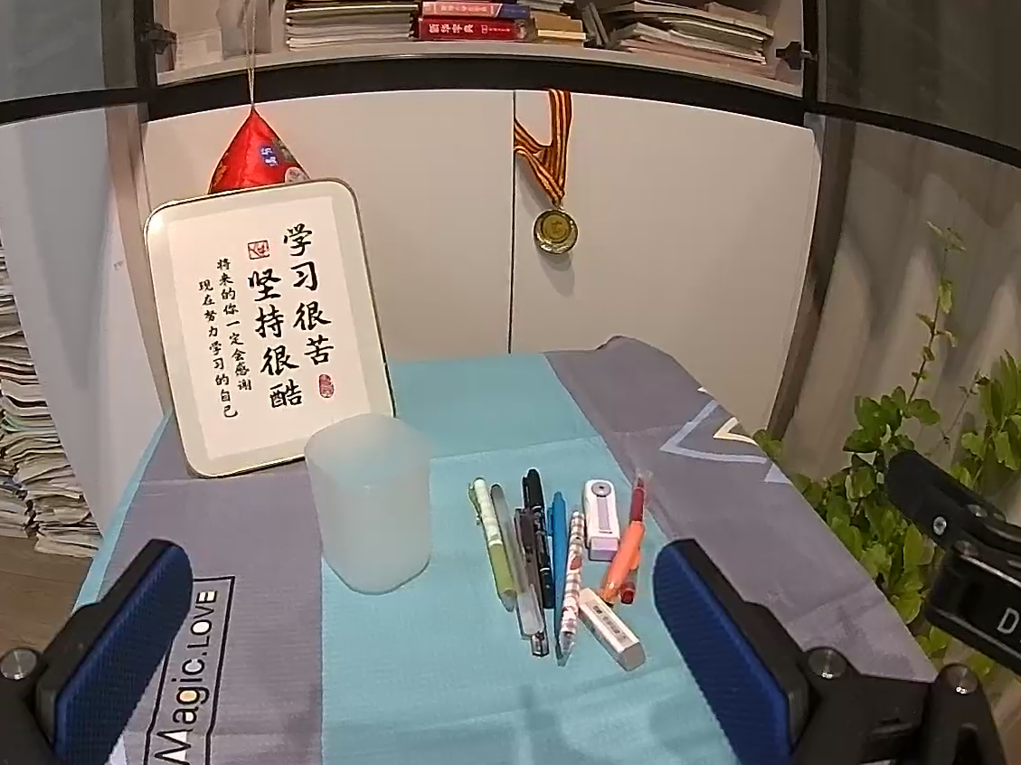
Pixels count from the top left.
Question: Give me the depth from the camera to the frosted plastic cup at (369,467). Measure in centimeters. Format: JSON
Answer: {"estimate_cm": 32.9}

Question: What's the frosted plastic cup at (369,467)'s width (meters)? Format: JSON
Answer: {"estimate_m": 0.069}

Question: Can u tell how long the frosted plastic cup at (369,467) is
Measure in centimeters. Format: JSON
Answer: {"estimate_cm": 11.6}

